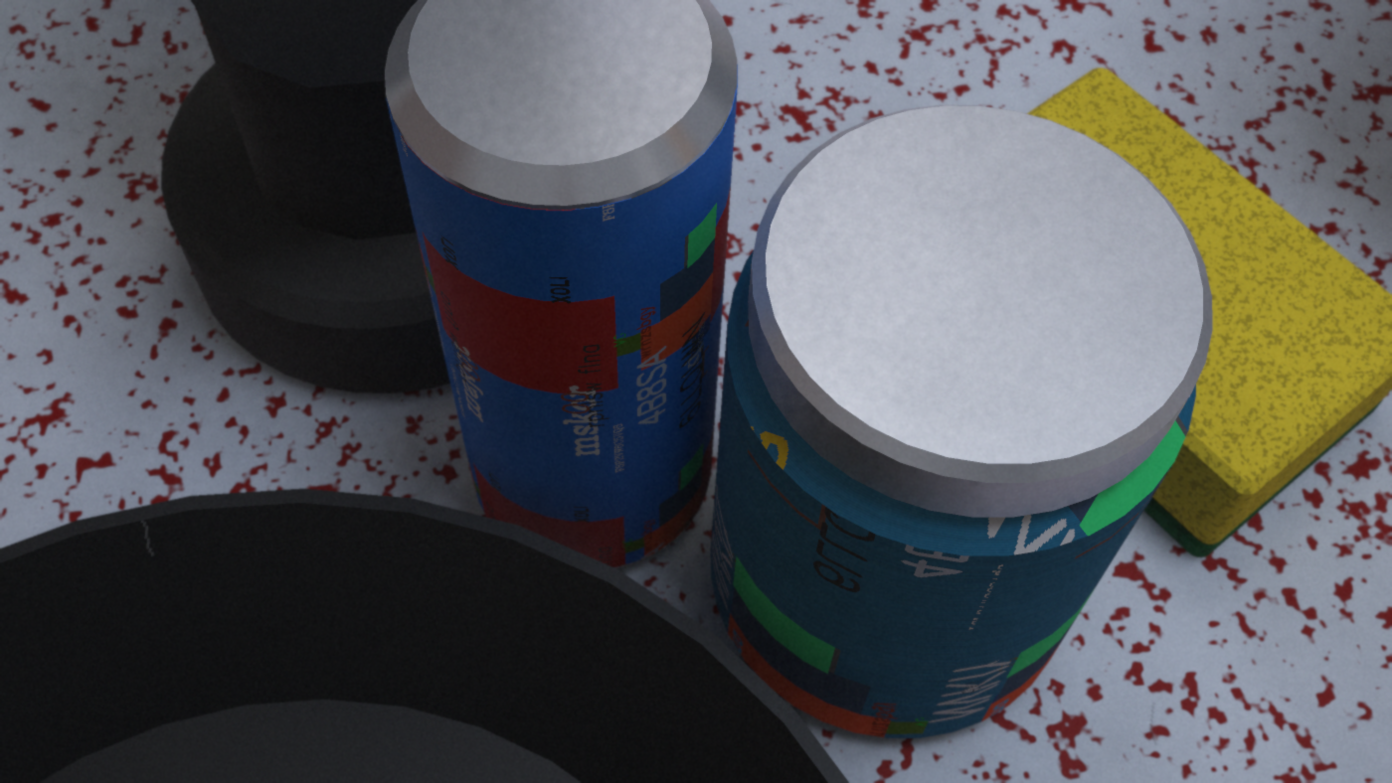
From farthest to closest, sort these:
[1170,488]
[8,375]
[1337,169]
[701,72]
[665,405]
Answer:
[1337,169] → [8,375] → [1170,488] → [665,405] → [701,72]

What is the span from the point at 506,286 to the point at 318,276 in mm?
103

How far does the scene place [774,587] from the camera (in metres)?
0.268

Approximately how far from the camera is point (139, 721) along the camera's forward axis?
299 millimetres

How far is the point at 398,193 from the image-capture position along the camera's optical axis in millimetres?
315

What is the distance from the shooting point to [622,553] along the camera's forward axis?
31.5 cm

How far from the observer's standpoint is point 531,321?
239 millimetres

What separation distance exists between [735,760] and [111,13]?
0.892ft

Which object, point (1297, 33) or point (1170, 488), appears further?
point (1297, 33)

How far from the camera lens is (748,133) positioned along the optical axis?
389 millimetres

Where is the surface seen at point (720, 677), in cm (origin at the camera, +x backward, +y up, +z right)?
(-26.8, -5.1, 0.4)

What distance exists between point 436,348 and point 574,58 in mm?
122

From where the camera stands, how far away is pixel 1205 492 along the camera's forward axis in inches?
12.26

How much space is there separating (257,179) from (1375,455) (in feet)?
0.851

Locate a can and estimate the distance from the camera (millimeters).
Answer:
(575,250), 222 millimeters

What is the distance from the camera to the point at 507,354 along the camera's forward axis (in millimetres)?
250

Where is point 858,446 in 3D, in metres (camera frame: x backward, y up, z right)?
(-0.216, -0.008, 0.023)

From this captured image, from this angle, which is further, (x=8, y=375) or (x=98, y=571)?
(x=8, y=375)
